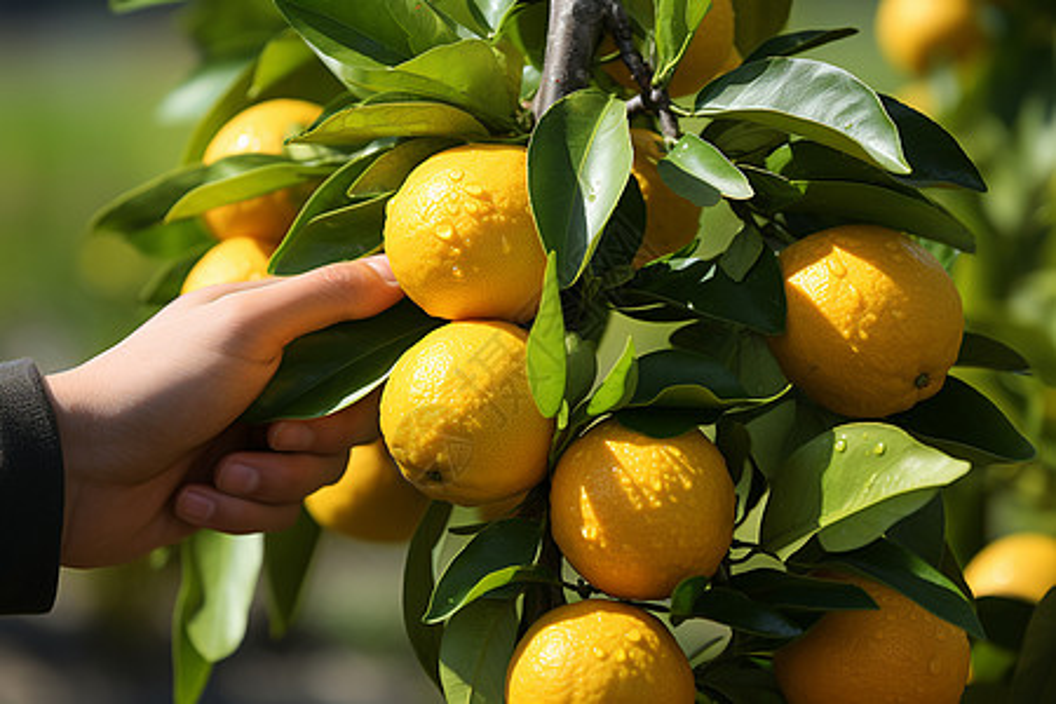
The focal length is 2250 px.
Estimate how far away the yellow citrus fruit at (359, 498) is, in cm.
94.1
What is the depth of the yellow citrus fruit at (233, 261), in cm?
92.0
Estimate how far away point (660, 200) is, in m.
0.85
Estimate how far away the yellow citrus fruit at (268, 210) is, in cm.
92.8
